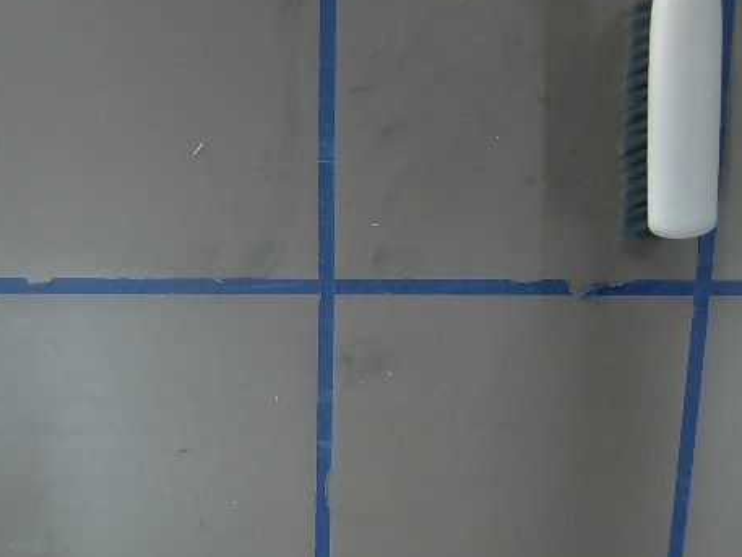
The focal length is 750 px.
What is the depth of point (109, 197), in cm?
46.9
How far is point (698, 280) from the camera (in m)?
0.474
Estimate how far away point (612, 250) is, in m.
0.471
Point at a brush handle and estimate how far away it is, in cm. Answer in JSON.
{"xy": [684, 99], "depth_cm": 39.4}
